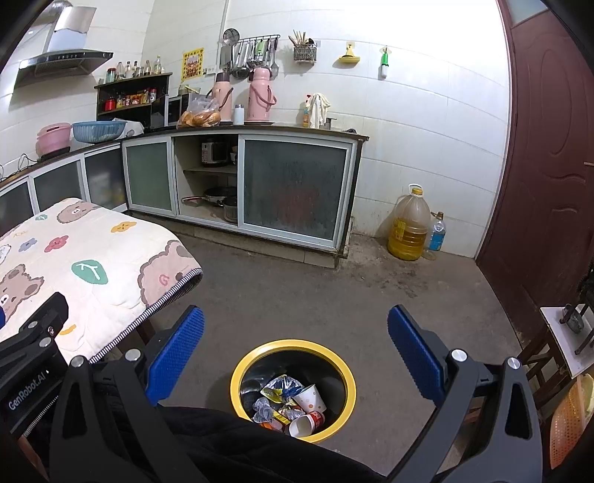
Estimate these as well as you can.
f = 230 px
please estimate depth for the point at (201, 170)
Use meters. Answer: roughly 1.42m
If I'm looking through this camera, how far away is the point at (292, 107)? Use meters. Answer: roughly 1.45m
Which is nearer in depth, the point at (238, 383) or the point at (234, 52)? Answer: the point at (238, 383)
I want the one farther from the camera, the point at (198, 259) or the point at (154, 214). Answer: the point at (154, 214)
